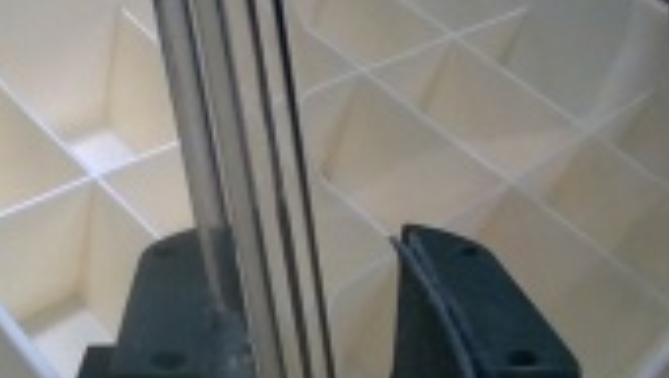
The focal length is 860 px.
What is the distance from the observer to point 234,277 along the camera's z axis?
8.4cm

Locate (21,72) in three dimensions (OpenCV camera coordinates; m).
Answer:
(-0.099, -0.037, 0.263)

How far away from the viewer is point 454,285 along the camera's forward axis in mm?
94

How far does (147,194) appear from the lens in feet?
0.80

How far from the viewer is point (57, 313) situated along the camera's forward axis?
0.24 m

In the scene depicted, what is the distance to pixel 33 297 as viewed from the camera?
0.755ft

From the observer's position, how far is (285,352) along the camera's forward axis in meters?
0.09

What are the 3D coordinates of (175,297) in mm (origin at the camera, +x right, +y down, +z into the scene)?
(-17, 12, 91)

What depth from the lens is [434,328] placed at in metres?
0.09

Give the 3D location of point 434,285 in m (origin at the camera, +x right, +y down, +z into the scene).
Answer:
(0.011, 0.011, 0.095)

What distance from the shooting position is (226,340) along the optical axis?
0.09 metres

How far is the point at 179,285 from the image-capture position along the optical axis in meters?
0.09
